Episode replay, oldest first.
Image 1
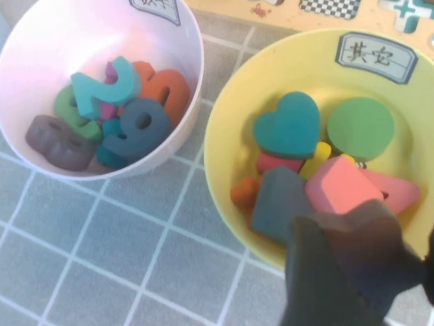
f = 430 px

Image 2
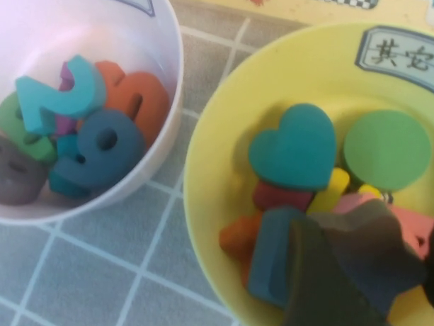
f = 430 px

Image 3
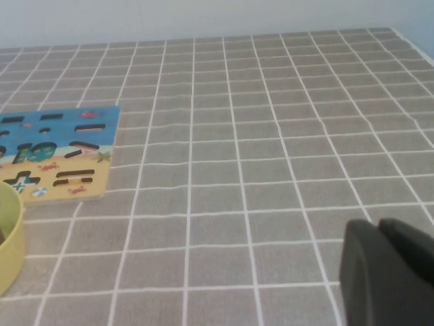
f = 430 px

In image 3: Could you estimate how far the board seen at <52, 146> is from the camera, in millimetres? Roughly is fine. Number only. 448
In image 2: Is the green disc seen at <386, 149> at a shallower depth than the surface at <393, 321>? no
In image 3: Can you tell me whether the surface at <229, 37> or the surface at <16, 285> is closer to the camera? surface at <16, 285>
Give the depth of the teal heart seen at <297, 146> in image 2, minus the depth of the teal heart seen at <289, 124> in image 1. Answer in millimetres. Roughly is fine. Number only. -52
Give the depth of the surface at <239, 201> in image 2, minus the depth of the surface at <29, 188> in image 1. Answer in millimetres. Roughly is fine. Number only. -83
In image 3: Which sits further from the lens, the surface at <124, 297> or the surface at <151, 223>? surface at <151, 223>
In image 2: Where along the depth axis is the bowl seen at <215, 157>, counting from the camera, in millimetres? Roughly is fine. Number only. 173
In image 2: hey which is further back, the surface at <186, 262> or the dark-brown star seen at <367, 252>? surface at <186, 262>
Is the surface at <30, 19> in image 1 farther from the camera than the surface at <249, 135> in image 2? yes
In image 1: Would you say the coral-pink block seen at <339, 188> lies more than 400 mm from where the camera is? no
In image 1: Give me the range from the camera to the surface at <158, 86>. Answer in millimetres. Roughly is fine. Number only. 256
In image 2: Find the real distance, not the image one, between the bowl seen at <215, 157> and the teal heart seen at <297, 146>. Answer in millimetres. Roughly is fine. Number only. 33
